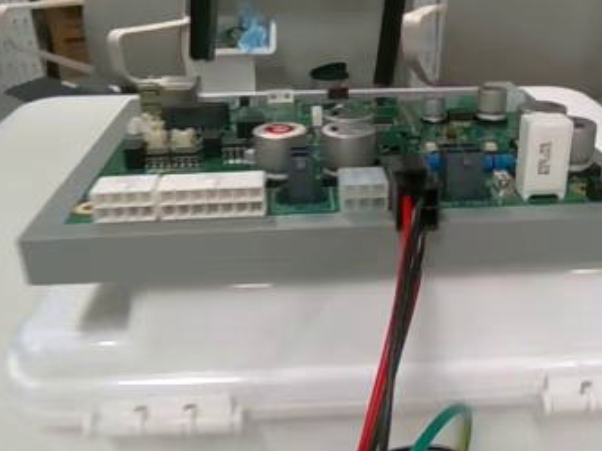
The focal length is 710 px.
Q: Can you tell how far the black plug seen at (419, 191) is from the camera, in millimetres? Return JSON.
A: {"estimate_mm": 212}
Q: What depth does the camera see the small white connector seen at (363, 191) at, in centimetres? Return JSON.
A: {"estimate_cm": 22}
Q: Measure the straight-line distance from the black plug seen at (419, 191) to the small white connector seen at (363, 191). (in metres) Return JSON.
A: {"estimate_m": 0.02}
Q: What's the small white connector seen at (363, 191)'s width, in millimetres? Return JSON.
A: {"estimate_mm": 16}
